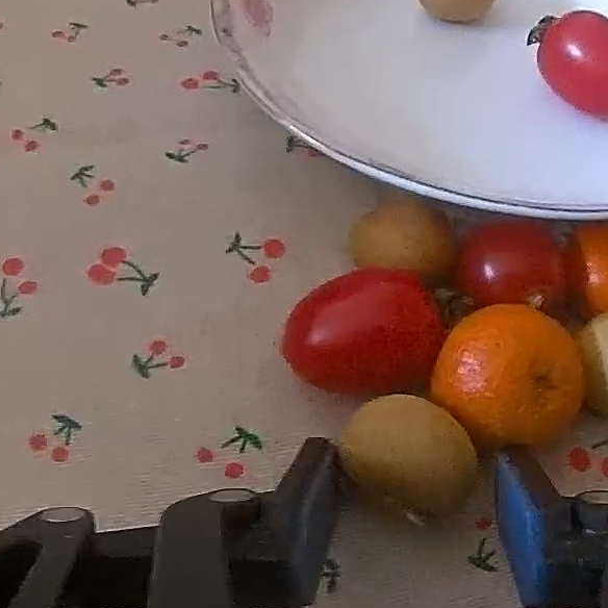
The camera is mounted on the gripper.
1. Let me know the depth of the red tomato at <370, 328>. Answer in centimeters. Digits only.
17.1
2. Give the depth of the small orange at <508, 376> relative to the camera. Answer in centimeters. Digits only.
16.3
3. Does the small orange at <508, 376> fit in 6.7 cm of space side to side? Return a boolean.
true
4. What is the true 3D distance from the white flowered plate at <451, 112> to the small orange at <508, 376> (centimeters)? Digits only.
10.4
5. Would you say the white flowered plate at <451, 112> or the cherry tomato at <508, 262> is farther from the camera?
white flowered plate
